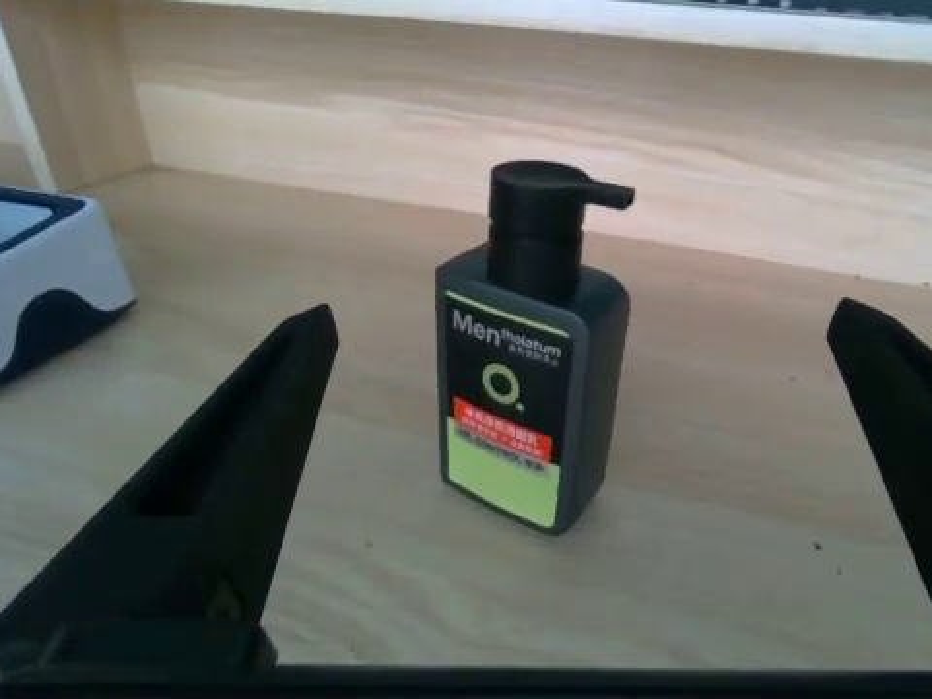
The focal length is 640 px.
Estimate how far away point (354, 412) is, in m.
0.323
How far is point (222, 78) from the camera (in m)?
0.575
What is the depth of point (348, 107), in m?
0.545
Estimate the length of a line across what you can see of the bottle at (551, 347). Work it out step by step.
Real span ≈ 7.1 cm
Endpoints: (438, 342), (622, 351)
Span in the image = √((622 − 438)² + (351 − 342)²) = 184 px
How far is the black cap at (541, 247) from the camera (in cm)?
22.0
